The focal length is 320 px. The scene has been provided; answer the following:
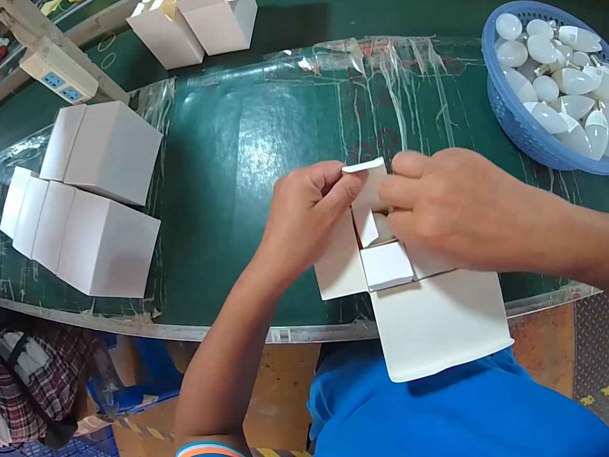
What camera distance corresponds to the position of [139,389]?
2.886ft

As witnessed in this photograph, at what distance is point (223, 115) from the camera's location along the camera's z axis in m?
0.449

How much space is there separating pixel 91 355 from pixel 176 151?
71.8 cm

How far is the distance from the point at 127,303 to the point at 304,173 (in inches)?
13.96

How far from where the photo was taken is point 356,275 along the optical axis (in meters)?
0.261

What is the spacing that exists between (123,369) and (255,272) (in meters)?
1.428

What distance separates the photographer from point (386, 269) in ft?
0.828

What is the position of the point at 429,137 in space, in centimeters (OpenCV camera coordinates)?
(16.6, -12.1, 39.1)

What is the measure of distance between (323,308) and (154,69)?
20.39 inches

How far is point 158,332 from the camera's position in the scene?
403 mm

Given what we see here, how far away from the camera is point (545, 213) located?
0.155 m

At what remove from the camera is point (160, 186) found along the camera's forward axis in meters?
0.444

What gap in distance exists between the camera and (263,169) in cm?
41.1

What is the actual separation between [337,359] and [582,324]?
121.9 centimetres

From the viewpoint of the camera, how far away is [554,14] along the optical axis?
0.289 meters

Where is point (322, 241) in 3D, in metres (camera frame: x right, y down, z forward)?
(0.013, 0.010, 0.240)

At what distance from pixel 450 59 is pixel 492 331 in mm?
399

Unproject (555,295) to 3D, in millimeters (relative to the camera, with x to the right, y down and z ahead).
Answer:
(332, 98, 321)
